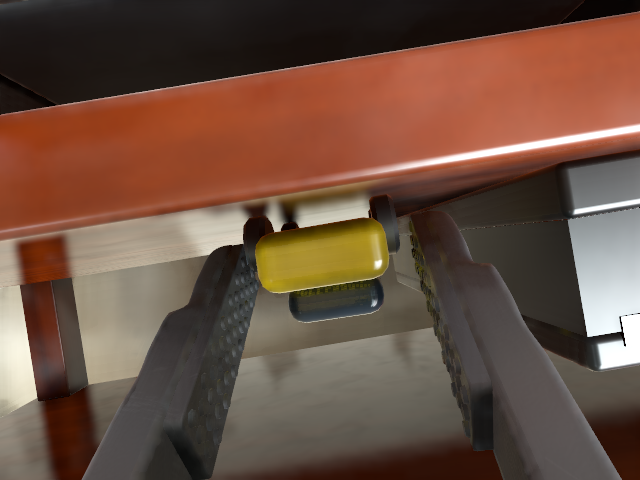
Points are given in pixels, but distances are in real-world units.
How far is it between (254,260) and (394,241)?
1.22 inches

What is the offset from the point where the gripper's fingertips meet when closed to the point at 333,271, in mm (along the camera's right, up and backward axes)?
(0, -8, 46)

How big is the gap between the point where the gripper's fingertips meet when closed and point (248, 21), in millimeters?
94

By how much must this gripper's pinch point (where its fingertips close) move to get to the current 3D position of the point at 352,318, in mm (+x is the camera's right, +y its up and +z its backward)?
(45, -117, -513)

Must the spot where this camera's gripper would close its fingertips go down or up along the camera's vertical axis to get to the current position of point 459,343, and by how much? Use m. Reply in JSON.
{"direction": "down", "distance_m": 0.019}

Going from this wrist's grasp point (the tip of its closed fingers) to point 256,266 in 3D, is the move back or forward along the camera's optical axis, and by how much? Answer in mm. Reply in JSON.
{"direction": "back", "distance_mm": 36}

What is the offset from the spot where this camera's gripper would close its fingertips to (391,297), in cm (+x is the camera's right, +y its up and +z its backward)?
(10.2, -8.6, -51.4)

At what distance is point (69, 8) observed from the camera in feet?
0.471

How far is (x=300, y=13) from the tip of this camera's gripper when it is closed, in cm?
9.3

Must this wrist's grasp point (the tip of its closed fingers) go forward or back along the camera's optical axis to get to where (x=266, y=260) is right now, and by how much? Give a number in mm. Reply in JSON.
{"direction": "back", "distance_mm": 44}

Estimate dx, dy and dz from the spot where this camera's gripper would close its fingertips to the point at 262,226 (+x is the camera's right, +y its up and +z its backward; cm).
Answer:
(-1.6, 0.1, 3.6)

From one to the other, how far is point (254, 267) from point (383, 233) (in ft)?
0.098

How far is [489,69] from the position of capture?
69 millimetres

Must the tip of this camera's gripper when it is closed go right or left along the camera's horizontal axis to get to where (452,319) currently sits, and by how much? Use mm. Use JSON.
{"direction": "right", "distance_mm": 21}

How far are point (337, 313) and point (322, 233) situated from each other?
26 millimetres

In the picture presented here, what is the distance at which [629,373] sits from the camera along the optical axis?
288 mm

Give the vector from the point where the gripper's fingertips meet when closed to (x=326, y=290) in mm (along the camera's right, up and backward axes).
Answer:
(-2, -14, 28)

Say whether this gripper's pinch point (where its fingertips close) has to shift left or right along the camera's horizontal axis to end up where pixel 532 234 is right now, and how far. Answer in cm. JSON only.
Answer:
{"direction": "right", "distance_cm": 4.7}

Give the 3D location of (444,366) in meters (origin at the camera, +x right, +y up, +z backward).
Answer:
(0.103, -0.104, -0.364)

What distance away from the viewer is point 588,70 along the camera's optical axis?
69 millimetres
